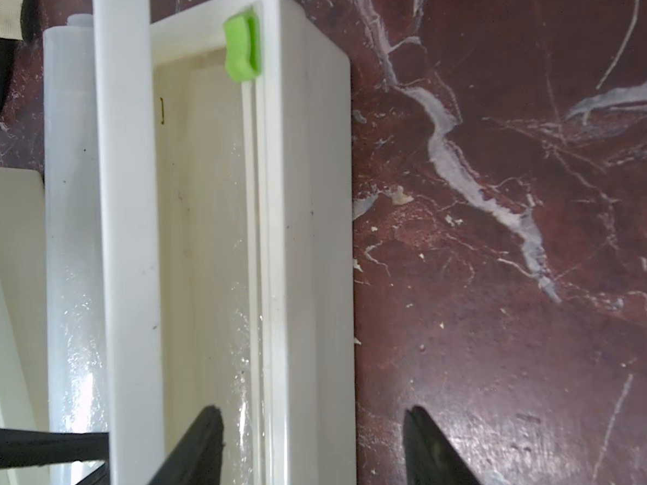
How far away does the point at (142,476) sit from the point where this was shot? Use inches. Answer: 4
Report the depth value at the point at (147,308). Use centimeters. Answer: 11
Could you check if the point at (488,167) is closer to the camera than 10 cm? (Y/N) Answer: N
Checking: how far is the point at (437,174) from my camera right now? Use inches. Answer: 7
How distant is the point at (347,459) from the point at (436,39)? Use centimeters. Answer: 21
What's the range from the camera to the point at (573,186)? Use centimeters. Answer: 16
